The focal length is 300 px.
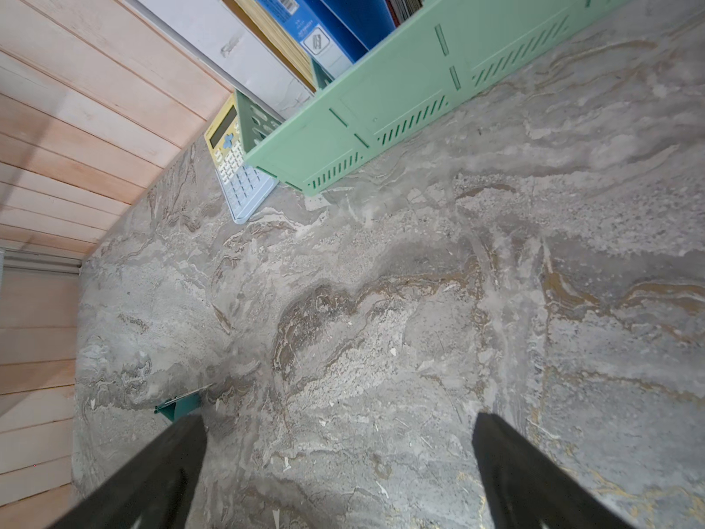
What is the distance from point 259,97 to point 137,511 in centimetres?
29.4

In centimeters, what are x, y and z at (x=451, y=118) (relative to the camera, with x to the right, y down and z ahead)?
(8.1, -11.2, 24.5)

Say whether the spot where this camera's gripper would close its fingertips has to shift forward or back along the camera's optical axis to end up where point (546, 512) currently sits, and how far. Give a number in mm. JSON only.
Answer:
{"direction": "back", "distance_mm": 24}

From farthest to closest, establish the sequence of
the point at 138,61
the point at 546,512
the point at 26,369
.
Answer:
the point at 26,369 > the point at 138,61 > the point at 546,512

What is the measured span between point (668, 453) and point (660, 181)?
0.450 feet

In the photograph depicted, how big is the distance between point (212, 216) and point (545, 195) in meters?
0.390

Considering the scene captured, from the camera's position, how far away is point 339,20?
0.599 feet

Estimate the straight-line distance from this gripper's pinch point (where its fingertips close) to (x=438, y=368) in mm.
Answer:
149

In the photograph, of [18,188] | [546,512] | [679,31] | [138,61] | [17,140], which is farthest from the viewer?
[18,188]

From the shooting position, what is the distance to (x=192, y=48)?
22.2 cm

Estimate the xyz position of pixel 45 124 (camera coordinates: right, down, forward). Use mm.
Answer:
(-470, -199, 429)

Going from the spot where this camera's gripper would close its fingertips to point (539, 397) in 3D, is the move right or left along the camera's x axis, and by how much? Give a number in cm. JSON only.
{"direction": "right", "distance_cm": 12.1}

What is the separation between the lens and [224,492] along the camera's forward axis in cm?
32.9

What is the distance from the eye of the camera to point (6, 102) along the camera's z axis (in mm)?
389

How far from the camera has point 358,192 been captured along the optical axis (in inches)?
11.24

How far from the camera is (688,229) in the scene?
0.169m

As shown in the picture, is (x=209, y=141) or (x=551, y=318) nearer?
(x=551, y=318)

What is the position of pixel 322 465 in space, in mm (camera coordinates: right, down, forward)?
(-28, 169, 268)

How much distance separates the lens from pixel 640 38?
0.621 ft

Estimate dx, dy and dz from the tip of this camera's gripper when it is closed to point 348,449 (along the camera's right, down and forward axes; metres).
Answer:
(-0.001, 0.100, 0.161)

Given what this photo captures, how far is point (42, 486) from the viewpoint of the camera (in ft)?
1.875

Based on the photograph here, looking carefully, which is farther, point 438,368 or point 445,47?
point 438,368

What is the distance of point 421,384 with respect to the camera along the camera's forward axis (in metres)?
0.232

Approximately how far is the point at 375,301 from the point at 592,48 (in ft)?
0.735

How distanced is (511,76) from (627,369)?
0.197m

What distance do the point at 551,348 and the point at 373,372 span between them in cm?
13.0

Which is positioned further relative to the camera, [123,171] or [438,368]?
[123,171]
